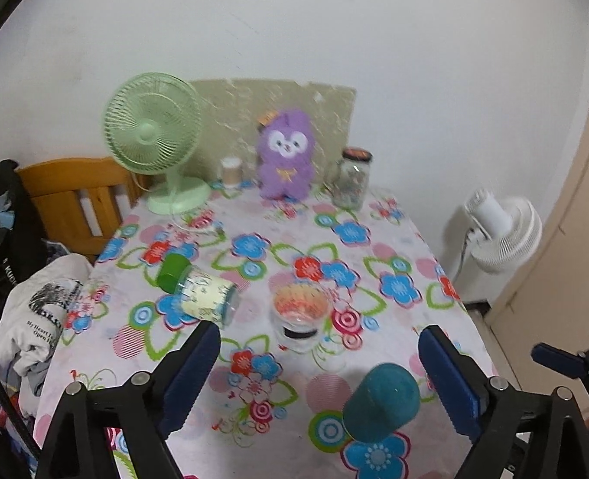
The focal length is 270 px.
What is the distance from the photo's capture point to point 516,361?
92.5 centimetres

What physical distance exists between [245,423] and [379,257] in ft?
1.272

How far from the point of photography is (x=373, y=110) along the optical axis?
0.632 metres

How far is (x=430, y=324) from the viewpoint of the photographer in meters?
0.377

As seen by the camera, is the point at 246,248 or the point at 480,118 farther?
the point at 480,118

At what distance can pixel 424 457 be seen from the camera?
0.685ft

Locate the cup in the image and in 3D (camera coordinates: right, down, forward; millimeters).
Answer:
(382, 403), at (72, 138, 185)

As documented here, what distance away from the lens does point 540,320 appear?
0.822 meters

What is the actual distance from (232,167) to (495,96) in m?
0.843

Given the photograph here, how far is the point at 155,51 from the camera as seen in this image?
1.580 feet

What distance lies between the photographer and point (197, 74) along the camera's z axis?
542 millimetres

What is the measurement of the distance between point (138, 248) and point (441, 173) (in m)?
0.868

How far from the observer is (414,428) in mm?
244

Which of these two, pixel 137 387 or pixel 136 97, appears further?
pixel 136 97

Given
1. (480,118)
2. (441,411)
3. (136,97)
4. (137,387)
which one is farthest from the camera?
(480,118)

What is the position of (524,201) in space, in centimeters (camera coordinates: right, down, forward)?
(73.5, -13.6, 61.4)

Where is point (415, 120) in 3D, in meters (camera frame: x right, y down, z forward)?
(0.337, -0.343, 0.648)

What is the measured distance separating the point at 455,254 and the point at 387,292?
29.35 inches
